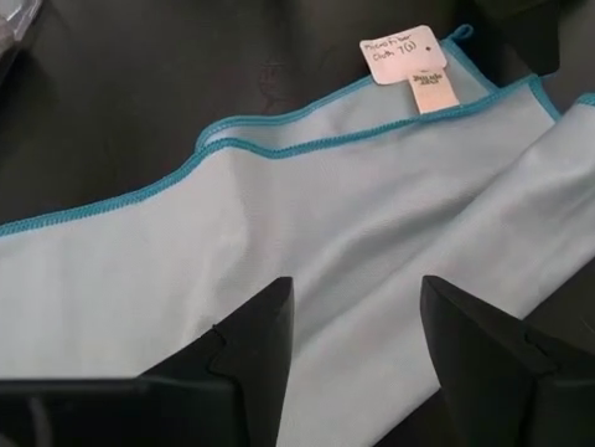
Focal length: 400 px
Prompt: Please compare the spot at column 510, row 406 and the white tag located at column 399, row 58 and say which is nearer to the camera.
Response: The spot at column 510, row 406.

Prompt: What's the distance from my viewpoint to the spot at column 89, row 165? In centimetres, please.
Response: 24.3 cm.

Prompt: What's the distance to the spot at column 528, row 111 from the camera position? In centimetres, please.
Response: 23.2 cm.

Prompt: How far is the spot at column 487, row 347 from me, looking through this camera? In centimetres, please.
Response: 7.0 cm.

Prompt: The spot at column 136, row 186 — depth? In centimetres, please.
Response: 23.3 cm.

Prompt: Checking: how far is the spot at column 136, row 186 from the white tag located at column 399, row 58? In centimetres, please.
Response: 18.0 cm.

